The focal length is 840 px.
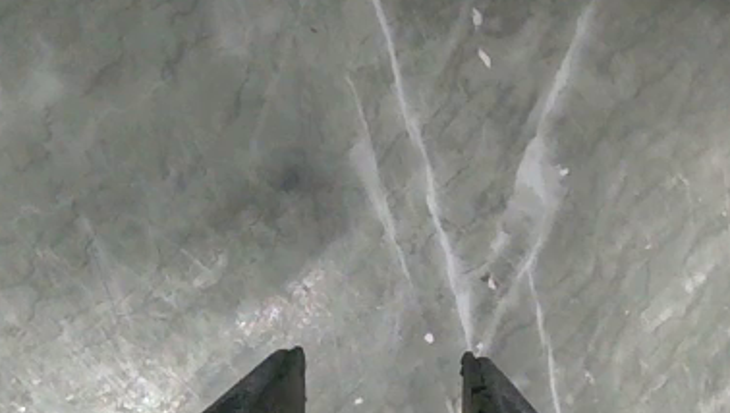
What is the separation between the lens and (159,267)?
17.8 cm

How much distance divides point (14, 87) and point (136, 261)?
0.134 feet

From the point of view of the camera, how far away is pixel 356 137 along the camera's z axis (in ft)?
0.609

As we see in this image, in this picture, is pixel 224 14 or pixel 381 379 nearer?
pixel 224 14

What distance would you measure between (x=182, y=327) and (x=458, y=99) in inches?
3.14

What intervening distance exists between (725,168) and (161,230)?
0.480ft

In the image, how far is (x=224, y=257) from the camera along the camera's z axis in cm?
18.2

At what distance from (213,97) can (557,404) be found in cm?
12.0

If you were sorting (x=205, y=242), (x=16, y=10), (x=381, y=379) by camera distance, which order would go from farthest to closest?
(x=381, y=379) → (x=205, y=242) → (x=16, y=10)

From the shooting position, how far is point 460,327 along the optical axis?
0.671 feet

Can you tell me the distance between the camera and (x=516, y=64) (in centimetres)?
19.4

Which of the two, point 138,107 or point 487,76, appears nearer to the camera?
point 138,107

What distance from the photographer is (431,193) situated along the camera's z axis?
0.637 feet

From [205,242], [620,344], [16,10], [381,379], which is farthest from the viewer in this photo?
[620,344]

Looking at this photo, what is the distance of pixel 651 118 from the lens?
20.9 centimetres

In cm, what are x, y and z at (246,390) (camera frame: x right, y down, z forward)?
(-1.7, 2.7, 12.0)

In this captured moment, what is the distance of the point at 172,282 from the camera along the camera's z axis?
0.590 feet

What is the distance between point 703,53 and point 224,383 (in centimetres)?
14.3

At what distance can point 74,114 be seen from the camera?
16.7 centimetres

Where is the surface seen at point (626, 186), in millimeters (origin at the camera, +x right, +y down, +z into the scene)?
(67, -5, 211)

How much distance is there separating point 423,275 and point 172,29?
7.8 centimetres

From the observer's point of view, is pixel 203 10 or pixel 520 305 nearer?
pixel 203 10

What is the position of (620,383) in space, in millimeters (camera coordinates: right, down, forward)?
(71, 49, 225)
